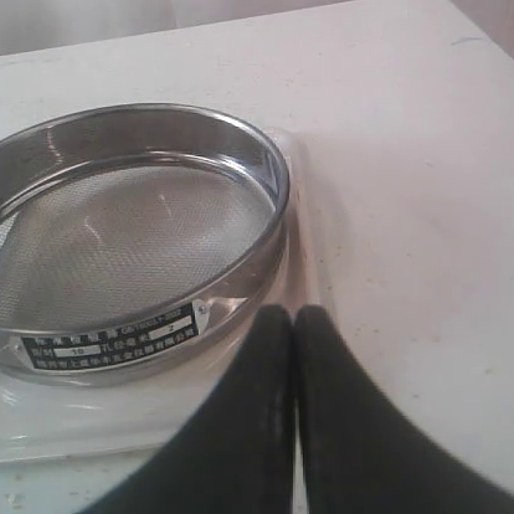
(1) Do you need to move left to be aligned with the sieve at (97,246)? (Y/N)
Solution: Y
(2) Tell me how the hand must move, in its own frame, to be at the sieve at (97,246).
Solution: 11.7 cm to the left, 9.6 cm down, 25.7 cm forward
